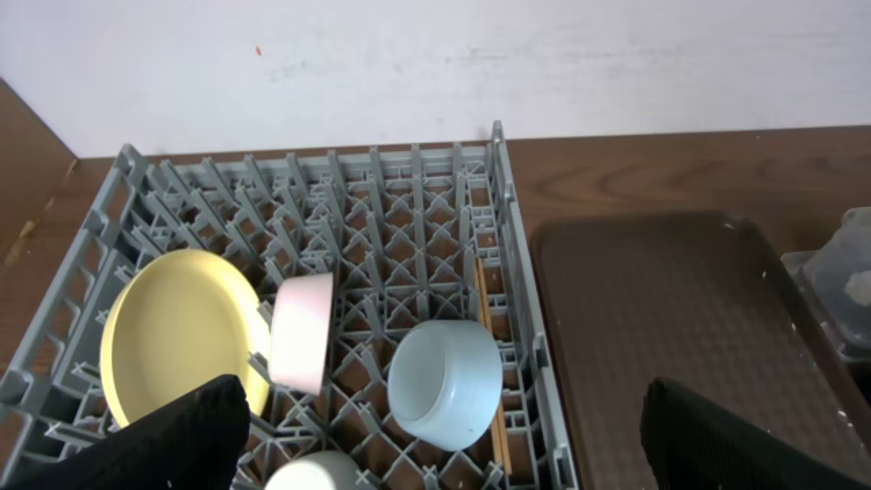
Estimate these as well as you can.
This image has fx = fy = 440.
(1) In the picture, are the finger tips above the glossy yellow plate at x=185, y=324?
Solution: no
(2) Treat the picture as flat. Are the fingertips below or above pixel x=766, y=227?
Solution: below
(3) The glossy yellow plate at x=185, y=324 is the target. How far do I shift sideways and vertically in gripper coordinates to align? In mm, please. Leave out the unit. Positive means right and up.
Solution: -231, -169
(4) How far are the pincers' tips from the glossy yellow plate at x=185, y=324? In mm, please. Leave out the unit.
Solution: 385
